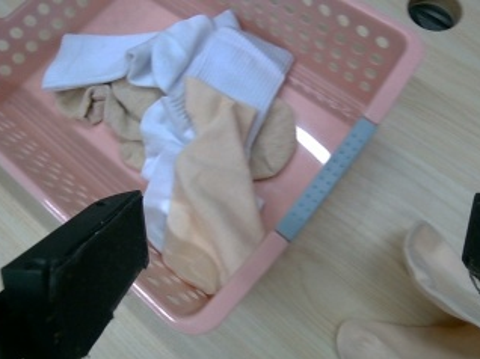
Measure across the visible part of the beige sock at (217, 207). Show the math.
Real span ≈ 13.2 cm
Endpoints: (207, 291), (232, 100)
Span in the image = √((232 - 207)² + (291 - 100)²) = 193 px
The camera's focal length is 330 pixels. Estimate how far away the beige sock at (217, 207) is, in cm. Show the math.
Depth = focal length × real span / span in the image = 330 × 13.2 / 193 = 22.6 cm
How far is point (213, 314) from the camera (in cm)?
15.3
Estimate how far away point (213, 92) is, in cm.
23.5
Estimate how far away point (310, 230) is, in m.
0.245
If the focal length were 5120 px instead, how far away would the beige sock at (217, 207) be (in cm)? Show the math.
Depth = focal length × real span / span in the image = 5120 × 13.2 / 193 = 350.2 cm
